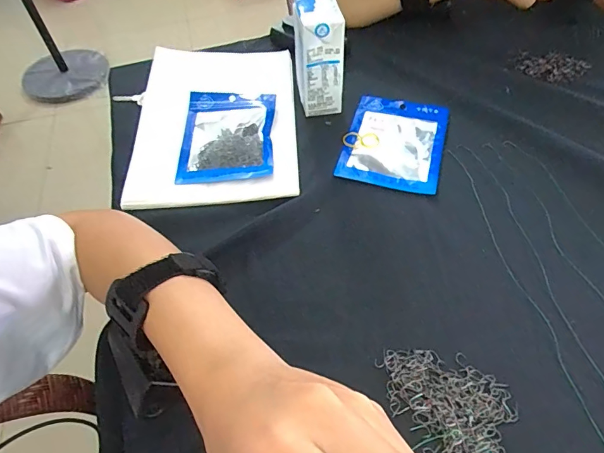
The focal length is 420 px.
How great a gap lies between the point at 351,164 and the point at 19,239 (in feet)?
0.951

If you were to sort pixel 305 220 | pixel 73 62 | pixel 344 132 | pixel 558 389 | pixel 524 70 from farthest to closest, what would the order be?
1. pixel 73 62
2. pixel 524 70
3. pixel 344 132
4. pixel 305 220
5. pixel 558 389

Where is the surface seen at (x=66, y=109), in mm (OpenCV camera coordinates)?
(-1030, -514, 1842)

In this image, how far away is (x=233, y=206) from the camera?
398 millimetres

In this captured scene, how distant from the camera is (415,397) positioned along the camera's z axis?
289 millimetres

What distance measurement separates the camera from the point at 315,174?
416 mm

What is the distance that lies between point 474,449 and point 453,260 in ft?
0.462

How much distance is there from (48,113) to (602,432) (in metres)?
2.148

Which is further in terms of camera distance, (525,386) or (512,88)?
(512,88)

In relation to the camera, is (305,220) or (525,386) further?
(305,220)

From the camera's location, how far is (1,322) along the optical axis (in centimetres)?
25.1

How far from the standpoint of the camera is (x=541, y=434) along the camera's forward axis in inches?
10.77

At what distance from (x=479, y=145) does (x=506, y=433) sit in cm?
27.2

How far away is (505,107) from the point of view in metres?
0.462

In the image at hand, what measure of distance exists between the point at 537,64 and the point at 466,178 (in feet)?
0.713

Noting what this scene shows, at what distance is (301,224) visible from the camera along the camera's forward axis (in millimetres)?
381

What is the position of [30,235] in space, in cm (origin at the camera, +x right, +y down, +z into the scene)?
(-18.0, 0.6, 27.8)

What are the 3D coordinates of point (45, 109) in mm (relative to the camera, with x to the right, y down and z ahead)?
(-1124, -514, 1842)

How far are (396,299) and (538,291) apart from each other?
0.110 meters

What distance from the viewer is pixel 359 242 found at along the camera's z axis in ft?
1.217

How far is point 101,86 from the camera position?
186.9cm

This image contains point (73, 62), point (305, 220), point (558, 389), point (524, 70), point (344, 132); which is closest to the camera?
point (558, 389)
